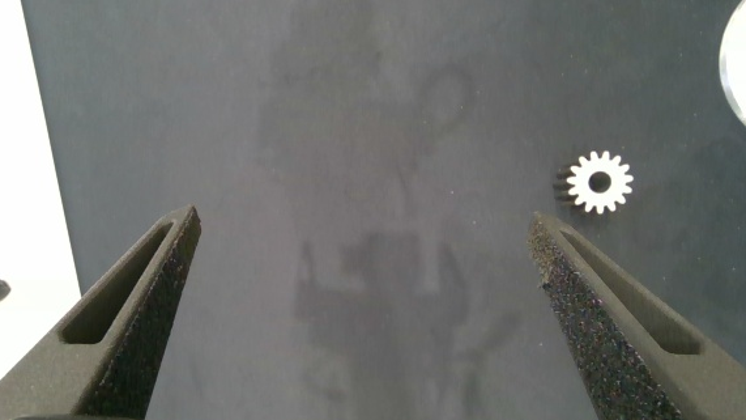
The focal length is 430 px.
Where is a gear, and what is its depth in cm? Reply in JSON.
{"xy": [593, 181], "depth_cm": 29.8}
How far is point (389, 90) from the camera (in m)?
0.329
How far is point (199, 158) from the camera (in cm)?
34.8
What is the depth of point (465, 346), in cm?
32.9
